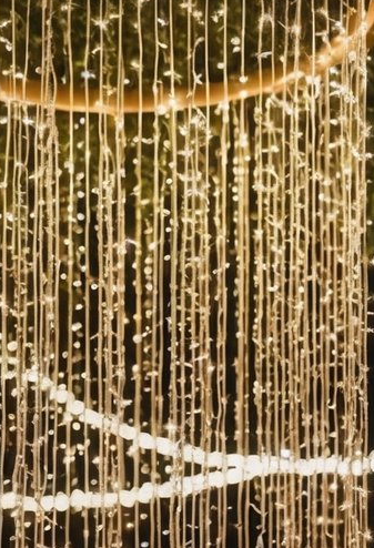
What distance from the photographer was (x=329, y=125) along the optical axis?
243 inches

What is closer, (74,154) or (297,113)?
(297,113)

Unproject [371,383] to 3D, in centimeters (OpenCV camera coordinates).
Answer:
(141, 84, 1270)

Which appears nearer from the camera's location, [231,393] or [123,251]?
[123,251]

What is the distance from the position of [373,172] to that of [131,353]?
257 centimetres

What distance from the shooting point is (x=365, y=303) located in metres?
5.43

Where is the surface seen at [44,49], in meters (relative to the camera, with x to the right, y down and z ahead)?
(-0.48, -0.76, 5.66)

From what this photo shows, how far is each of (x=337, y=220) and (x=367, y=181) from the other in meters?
0.87

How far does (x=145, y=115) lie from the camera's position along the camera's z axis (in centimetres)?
780

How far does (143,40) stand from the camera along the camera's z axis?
22.4ft

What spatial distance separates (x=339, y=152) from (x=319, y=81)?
62 centimetres

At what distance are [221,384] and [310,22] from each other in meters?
1.75

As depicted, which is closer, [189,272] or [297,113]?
[297,113]

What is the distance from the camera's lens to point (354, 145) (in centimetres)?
585

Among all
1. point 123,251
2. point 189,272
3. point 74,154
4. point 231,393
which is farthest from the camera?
point 231,393

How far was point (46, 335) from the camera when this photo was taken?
5402 mm

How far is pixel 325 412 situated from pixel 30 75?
7.09ft

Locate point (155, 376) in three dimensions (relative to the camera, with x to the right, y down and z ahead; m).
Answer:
(-0.11, 0.35, 5.73)

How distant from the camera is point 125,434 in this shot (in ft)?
34.2

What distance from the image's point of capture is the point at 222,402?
18.5 ft

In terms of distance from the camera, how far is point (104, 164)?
6.58m

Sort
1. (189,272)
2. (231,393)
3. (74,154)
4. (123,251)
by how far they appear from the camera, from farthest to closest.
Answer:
1. (231,393)
2. (189,272)
3. (74,154)
4. (123,251)

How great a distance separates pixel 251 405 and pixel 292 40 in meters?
5.72
